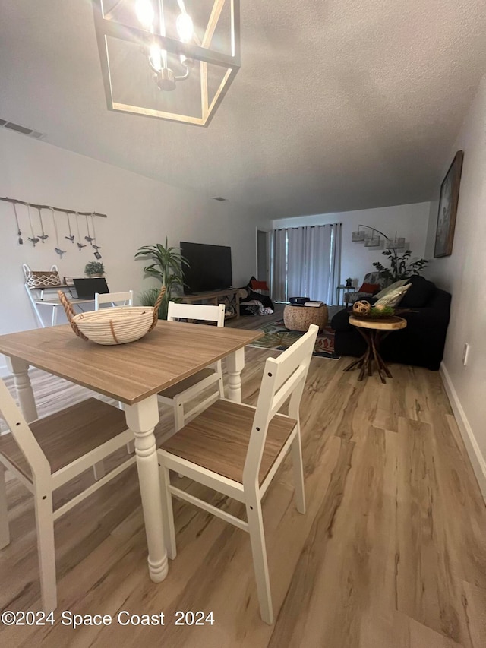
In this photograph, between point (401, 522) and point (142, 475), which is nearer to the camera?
point (142, 475)

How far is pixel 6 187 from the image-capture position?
8.45 feet

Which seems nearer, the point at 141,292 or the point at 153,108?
the point at 153,108

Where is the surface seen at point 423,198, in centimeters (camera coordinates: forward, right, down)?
(525, 356, -247)

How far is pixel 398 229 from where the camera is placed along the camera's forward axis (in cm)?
591

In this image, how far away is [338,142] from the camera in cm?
273

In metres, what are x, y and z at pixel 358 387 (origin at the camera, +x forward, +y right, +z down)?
(2.29, 0.99, 0.55)

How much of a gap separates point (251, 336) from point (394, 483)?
1.02 m

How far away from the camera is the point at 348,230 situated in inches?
251

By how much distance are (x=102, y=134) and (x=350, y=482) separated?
11.4 ft

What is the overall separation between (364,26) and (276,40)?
465mm

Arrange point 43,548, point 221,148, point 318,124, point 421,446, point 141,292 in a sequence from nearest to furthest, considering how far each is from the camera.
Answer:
1. point 43,548
2. point 421,446
3. point 318,124
4. point 221,148
5. point 141,292

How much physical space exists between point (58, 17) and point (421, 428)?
307 cm

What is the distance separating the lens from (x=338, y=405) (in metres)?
2.02

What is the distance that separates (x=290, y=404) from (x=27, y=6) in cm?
223

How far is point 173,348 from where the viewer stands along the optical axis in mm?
1065

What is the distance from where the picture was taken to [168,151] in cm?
296

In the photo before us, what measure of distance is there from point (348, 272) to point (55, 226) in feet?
19.3

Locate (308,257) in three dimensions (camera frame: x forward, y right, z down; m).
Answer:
(6.88, 1.70, -1.73)

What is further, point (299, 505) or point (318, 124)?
point (318, 124)

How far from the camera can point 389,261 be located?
19.8ft

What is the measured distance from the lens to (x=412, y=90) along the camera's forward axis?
6.37ft

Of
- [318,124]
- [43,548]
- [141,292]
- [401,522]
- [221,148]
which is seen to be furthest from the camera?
[141,292]
